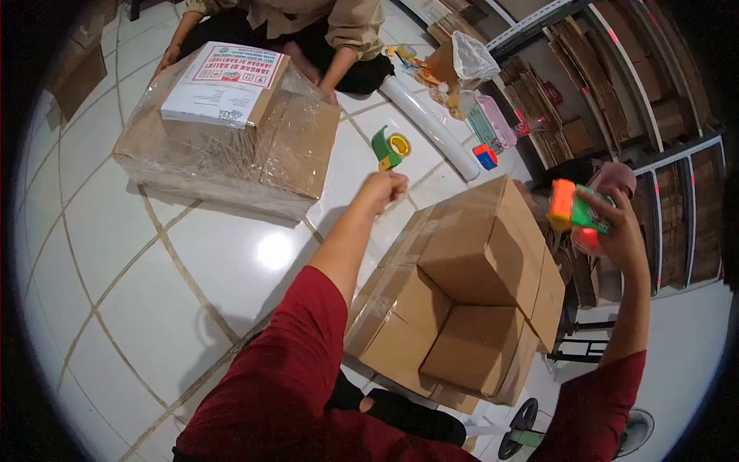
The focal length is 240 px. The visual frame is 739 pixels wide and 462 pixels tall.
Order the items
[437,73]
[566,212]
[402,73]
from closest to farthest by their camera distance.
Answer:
[566,212]
[402,73]
[437,73]

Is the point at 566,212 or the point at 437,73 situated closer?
the point at 566,212

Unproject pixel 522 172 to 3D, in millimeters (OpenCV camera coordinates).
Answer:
(877, -362, 1217)

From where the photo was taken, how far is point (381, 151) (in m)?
0.681

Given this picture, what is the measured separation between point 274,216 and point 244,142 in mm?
260

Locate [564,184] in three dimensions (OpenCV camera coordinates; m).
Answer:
(0.266, -0.068, 0.256)

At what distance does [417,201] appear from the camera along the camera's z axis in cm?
74.5

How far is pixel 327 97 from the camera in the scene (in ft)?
1.448

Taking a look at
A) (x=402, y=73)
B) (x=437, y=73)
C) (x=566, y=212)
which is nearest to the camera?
(x=566, y=212)

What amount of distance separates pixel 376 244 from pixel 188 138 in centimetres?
52.7

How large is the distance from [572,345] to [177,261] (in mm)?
2056

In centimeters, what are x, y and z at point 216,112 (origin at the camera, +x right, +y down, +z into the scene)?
(-21.1, -15.5, 22.6)

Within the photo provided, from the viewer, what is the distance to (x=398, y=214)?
27.43 inches

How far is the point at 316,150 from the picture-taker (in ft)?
1.284

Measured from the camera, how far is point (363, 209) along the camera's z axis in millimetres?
363

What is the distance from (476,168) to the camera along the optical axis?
89.6 centimetres

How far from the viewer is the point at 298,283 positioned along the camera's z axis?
0.974 ft

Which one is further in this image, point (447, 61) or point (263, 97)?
point (447, 61)

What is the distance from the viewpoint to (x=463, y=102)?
3.070ft

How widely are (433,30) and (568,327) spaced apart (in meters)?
2.161

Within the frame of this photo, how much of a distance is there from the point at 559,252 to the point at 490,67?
93.7 cm

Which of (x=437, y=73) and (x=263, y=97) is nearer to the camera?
(x=263, y=97)

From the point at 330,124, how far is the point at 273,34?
1.361 feet
